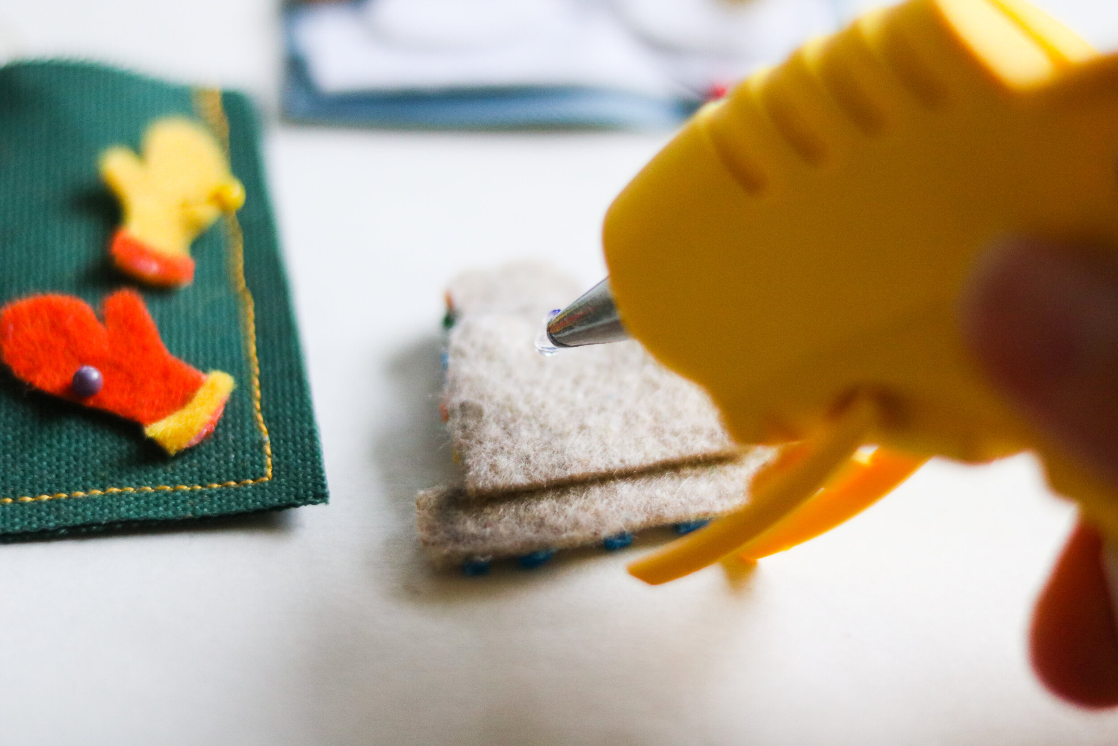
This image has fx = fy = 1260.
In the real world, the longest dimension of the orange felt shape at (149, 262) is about 1.6 cm.
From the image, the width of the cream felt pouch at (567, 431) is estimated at 5.2 cm.
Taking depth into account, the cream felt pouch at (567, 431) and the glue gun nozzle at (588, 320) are 2.6 cm apart.
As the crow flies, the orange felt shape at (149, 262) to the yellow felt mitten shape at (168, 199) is 1.8 cm.
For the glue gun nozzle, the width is 0.7 cm.
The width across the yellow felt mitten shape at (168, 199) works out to 2.6 cm.
